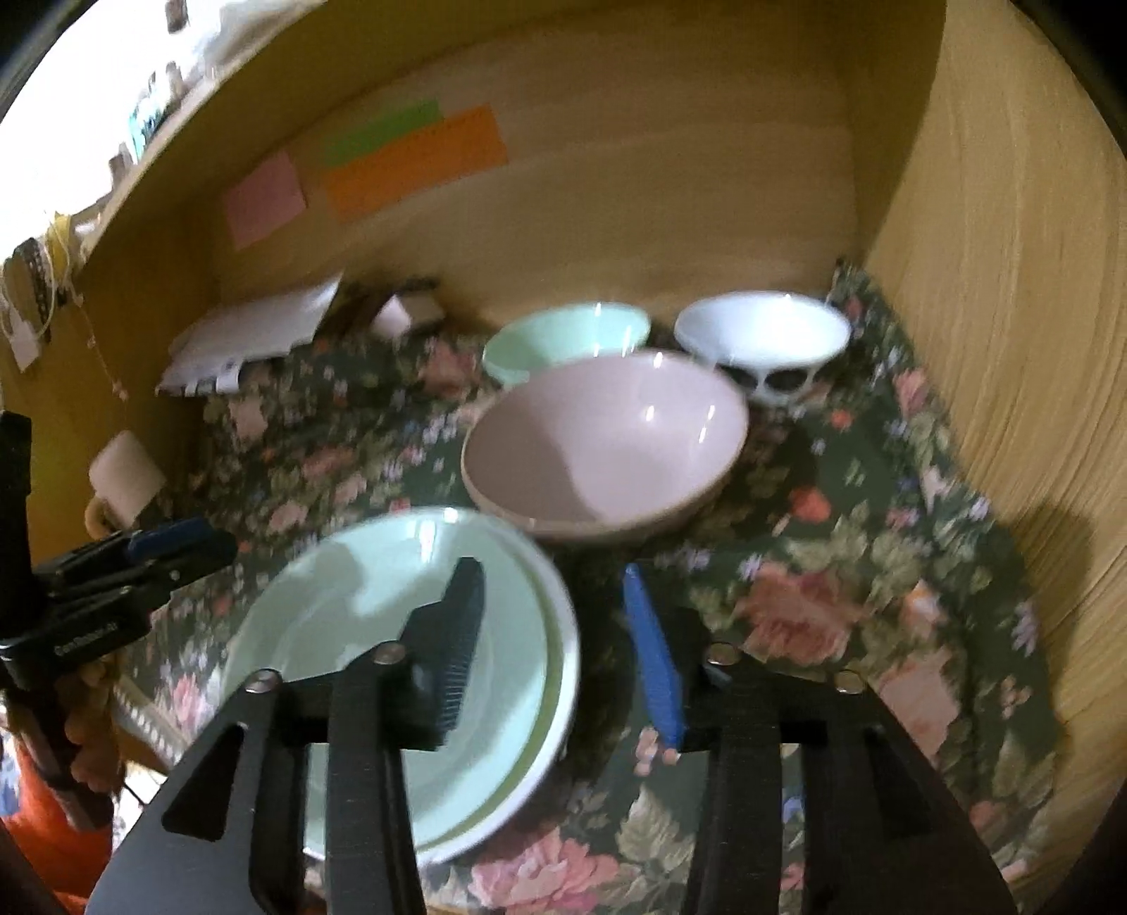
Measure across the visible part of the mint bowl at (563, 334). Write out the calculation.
True size ≈ 15.1 cm
Edge pixels: (482, 361), (646, 312)
Size in the image = √((646 − 482)² + (361 − 312)²) = 171 px
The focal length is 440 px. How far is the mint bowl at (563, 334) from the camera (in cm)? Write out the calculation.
Distance = focal length × true size ÷ size in the image = 440 × 15.1 ÷ 171 = 38.9 cm
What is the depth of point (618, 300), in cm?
40.3
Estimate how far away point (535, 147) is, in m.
0.309
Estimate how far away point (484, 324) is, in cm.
44.8
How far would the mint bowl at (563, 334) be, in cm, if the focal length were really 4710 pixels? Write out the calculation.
Distance = focal length × true size ÷ size in the image = 4710 × 15.1 ÷ 171 = 415.9 cm
